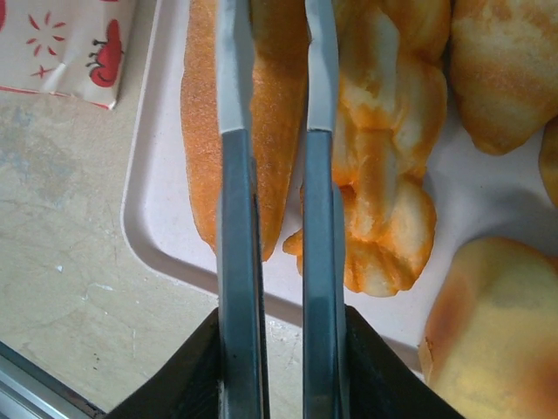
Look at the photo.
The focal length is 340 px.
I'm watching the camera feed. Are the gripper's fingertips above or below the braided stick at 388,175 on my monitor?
below
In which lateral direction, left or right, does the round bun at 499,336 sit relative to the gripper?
right
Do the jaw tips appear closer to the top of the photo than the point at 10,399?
yes
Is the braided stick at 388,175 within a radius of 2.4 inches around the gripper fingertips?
no
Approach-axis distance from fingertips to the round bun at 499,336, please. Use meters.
0.027 meters
